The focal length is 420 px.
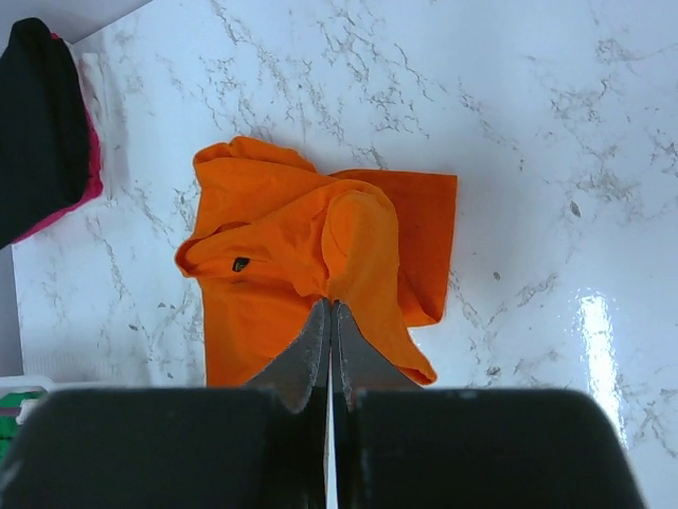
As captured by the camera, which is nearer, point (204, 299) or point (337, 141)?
point (337, 141)

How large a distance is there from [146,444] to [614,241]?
0.37 m

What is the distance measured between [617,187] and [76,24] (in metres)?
0.68

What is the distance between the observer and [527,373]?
34.8 centimetres

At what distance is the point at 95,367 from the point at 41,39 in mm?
442

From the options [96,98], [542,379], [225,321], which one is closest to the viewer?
[542,379]

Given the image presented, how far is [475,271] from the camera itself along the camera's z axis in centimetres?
36.4

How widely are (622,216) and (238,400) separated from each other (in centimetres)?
36.4

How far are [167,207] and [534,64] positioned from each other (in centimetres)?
43.4

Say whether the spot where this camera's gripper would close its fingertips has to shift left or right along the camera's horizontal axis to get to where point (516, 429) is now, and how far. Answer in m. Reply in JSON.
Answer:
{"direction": "right", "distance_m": 0.016}

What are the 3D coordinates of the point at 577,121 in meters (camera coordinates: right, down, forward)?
(0.191, -0.107, 0.326)

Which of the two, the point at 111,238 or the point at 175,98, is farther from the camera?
the point at 111,238

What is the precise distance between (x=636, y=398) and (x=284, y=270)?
1.013ft

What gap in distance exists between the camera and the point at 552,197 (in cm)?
33.6

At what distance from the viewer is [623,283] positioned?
31.6 centimetres

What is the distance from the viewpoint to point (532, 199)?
0.34 metres

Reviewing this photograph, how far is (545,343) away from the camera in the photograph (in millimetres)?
341

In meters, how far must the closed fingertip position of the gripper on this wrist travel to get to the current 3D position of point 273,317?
0.28

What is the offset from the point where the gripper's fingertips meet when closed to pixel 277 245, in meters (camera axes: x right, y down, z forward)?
(-0.052, -0.030, 0.224)

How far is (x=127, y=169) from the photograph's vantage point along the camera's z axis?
559 millimetres

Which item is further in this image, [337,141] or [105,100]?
[105,100]

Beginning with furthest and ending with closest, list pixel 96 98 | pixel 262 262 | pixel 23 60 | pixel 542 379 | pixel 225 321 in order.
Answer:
1. pixel 96 98
2. pixel 23 60
3. pixel 225 321
4. pixel 262 262
5. pixel 542 379

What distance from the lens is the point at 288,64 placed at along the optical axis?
0.44 meters

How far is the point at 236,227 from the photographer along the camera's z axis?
0.42m

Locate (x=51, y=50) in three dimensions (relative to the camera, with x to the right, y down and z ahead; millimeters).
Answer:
(-361, -259, 518)

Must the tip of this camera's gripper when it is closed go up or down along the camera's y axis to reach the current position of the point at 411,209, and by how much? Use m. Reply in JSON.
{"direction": "up", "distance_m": 0.063}

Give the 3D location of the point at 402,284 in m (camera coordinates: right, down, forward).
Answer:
(0.059, 0.026, 0.377)
